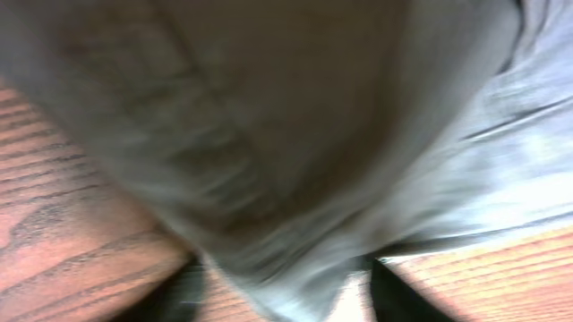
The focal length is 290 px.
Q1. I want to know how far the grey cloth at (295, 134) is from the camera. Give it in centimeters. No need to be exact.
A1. 7 cm

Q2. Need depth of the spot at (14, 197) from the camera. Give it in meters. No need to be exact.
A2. 0.07 m

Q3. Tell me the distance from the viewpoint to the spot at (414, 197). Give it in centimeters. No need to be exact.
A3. 8 cm

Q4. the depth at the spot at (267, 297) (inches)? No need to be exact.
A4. 4 in

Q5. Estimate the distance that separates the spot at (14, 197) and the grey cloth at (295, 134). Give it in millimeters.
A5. 70 mm

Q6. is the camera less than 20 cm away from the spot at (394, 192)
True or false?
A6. true

